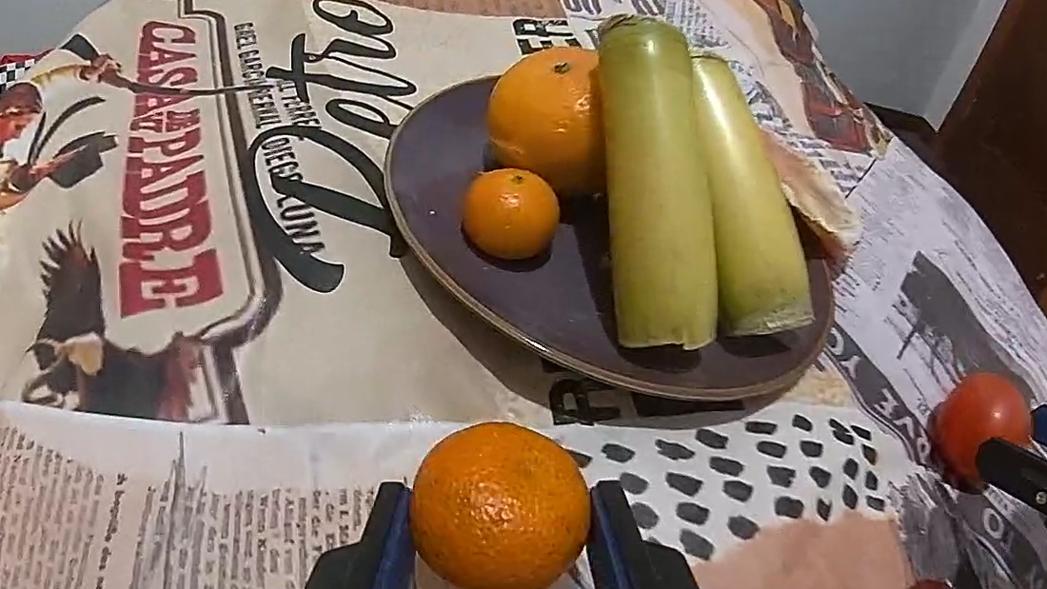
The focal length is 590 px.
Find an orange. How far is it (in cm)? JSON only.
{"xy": [500, 516], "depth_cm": 10.7}
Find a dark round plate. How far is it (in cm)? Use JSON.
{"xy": [552, 301], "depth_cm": 20.1}
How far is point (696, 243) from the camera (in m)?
0.171
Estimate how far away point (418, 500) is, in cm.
11.3
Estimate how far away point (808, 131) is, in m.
0.336
